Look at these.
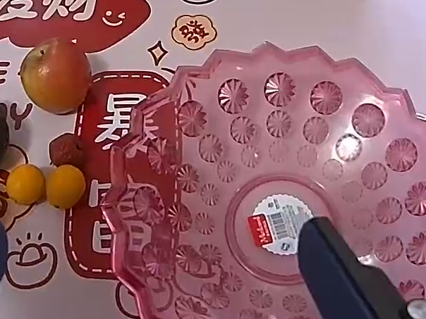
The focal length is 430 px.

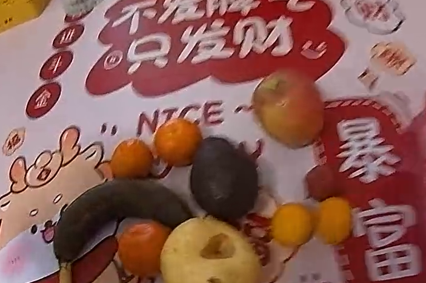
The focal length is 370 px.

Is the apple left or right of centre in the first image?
left

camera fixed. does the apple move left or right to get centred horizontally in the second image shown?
left

